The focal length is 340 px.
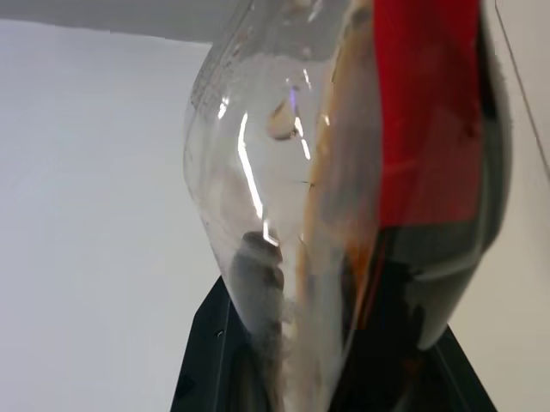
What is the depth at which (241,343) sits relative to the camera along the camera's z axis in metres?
0.065

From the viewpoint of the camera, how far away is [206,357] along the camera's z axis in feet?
0.202

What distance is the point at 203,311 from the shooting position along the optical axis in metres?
0.069
